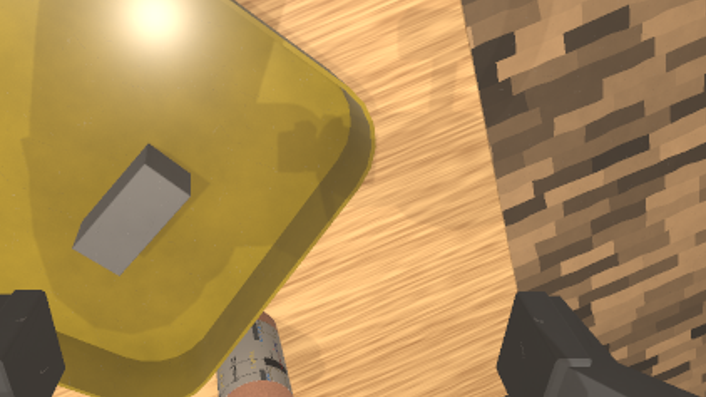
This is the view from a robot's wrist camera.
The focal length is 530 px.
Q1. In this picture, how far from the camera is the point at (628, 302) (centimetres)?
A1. 167.8 centimeters

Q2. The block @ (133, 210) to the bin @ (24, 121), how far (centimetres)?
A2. 9.7 centimeters

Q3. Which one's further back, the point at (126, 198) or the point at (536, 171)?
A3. the point at (536, 171)

